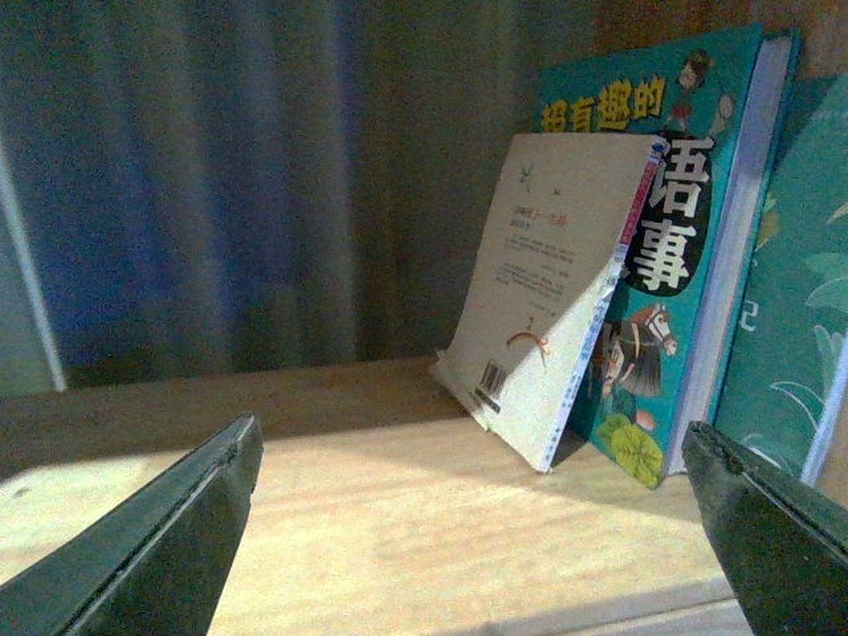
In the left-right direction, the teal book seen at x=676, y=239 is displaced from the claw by 4.9 inches to the right.
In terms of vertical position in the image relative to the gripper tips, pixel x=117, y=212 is further up.
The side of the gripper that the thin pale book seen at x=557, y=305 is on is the right.
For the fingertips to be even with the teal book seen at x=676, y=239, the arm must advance 7.3 inches.
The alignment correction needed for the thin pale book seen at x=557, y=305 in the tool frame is 2.9 inches to the right and 3.3 inches down.
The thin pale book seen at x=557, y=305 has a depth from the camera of 12.9 inches.
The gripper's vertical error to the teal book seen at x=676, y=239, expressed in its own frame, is 1.2 inches down.
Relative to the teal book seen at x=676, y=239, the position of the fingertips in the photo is lower.
